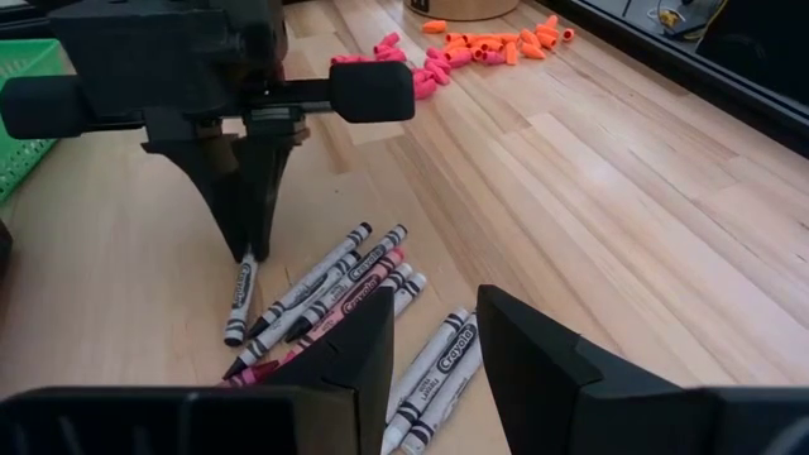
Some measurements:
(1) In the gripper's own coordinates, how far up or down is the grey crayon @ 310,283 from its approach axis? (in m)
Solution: down by 0.049 meters
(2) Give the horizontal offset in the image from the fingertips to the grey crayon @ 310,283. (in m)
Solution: left by 0.059 meters
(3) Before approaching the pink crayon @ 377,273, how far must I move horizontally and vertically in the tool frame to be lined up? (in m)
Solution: left by 0.024 meters, down by 0.046 meters
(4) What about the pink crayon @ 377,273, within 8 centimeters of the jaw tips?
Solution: no
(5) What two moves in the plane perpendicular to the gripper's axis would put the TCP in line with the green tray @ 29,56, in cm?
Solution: left by 29.7 centimeters, up by 7.1 centimeters
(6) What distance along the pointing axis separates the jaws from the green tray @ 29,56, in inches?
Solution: about 9.6 inches
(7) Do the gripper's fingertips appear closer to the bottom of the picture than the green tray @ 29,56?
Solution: yes
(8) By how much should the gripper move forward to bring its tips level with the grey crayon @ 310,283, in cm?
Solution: about 10.0 centimeters
